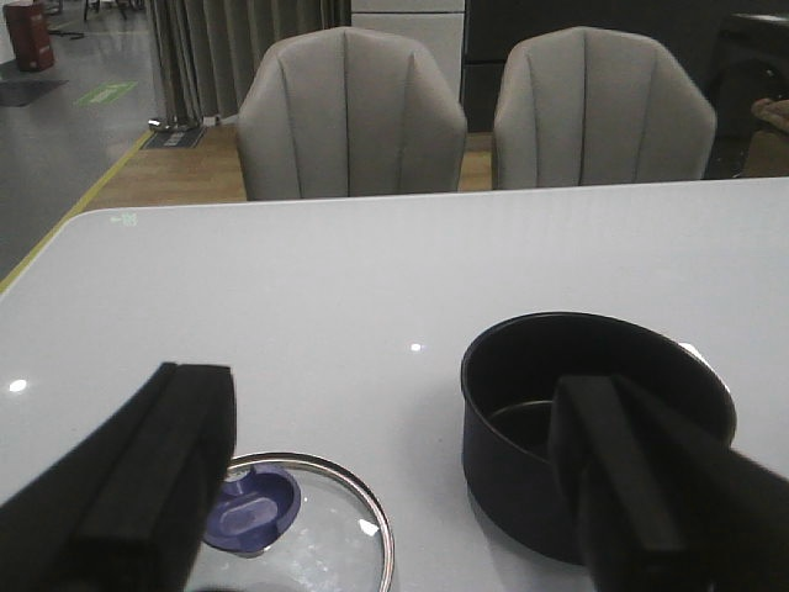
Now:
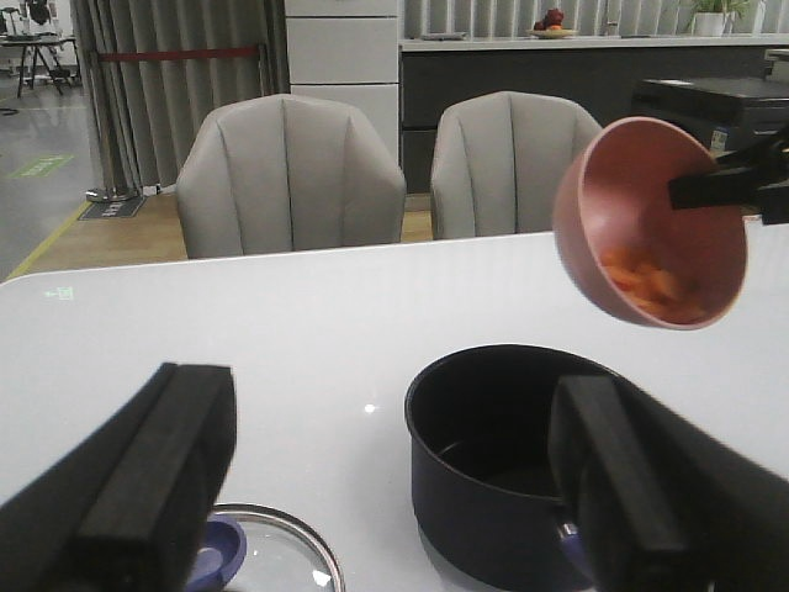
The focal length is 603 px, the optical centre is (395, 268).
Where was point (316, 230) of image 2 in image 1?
[373, 171]
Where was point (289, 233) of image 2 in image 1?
[346, 174]
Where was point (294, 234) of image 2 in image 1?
[351, 175]
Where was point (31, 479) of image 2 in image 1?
[100, 413]
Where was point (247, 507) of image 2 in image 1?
[300, 456]
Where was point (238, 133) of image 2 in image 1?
[298, 69]
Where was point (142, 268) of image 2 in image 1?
[203, 207]
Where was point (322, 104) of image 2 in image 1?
[384, 38]
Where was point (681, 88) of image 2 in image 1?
[774, 24]
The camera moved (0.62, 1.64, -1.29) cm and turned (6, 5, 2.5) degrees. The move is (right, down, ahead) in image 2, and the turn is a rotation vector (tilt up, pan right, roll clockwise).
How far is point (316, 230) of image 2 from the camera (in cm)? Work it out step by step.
In image 1: (373, 171)
Lens distortion: small
With the camera's turn undone = (373, 171) rotated by (-6, -5, -2.5) degrees = (318, 237)
Parallax in y = 237 - 230 = 7 px, too small to triangulate
Depth ≈ 138.3 cm
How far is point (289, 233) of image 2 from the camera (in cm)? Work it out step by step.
In image 1: (346, 174)
Lens distortion: small
With the camera's turn undone = (346, 174) rotated by (-6, -5, -2.5) degrees = (291, 241)
Parallax in y = 241 - 233 = 8 px, too small to triangulate
Depth ≈ 138.9 cm
